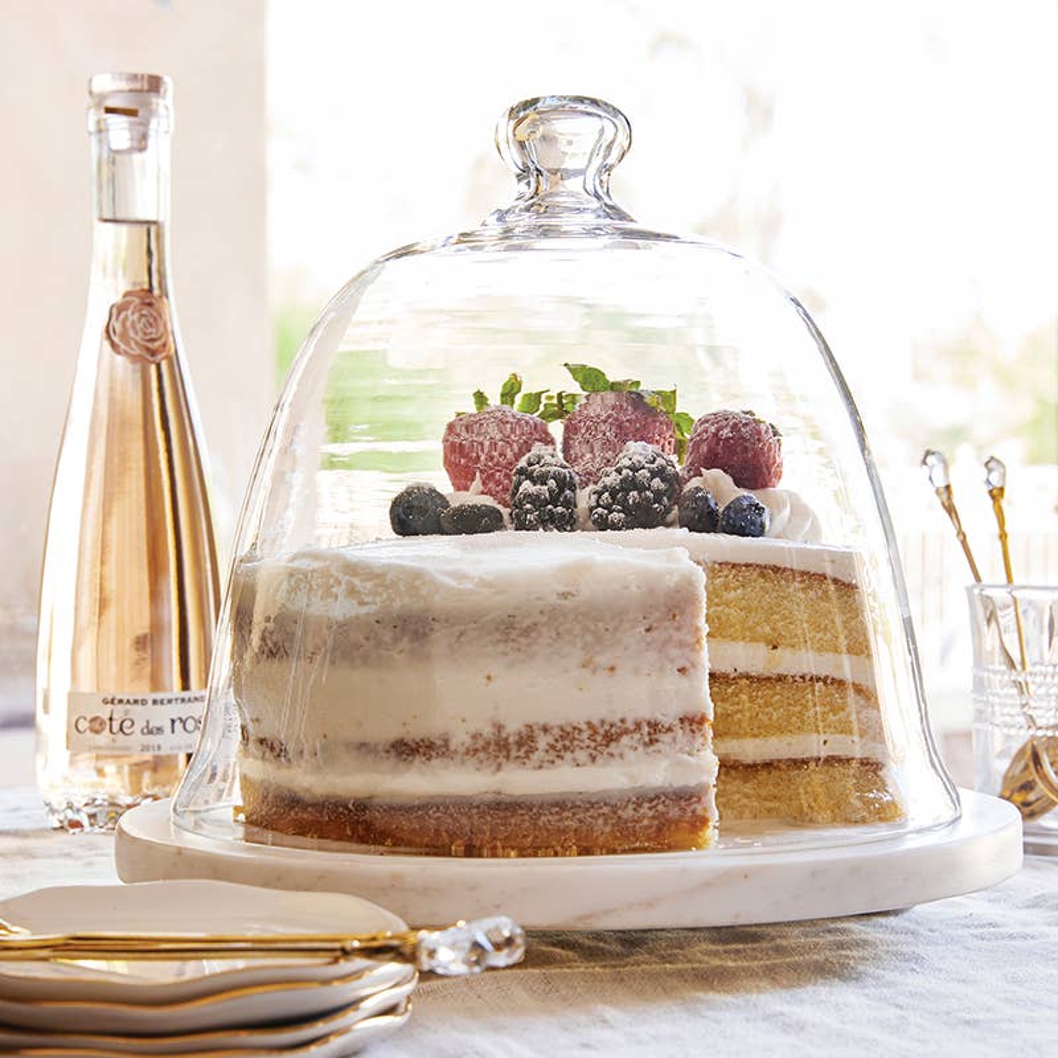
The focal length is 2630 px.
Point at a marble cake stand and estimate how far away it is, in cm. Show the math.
Position in the image: (611, 876)
Edges: (122, 876), (1008, 876)
Size in pixels = 1008 - 122 = 886 px
Physical size: about 28.0 cm
Depth = focal length * physical size / size in pixels = 2630 * 28.0 / 886 = 83.1 cm
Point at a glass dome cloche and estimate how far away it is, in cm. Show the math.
Position in the image: (565, 557)
Edges: (486, 853), (623, 118)
Size in pixels = sqrt((623 - 486)^2 + (853 - 118)^2) = 748 px
Physical size: about 26.6 cm
Depth = focal length * physical size / size in pixels = 2630 * 26.6 / 748 = 93.5 cm
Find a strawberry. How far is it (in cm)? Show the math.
Position in the image: (615, 422)
Edges: (562, 435), (675, 406)
Size in pixels = sqrt((675 - 562)^2 + (435 - 406)^2) = 117 px
Physical size: about 4.2 cm
Depth = focal length * physical size / size in pixels = 2630 * 4.2 / 117 = 94.4 cm
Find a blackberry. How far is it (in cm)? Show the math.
Position in the image: (635, 489)
Edges: (595, 527), (672, 456)
Size in pixels = sqrt((672 - 595)^2 + (527 - 456)^2) = 105 px
Physical size: about 3.6 cm
Depth = focal length * physical size / size in pixels = 2630 * 3.6 / 105 = 90.2 cm
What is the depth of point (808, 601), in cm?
93.7
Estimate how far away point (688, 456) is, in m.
0.936
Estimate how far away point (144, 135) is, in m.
1.138
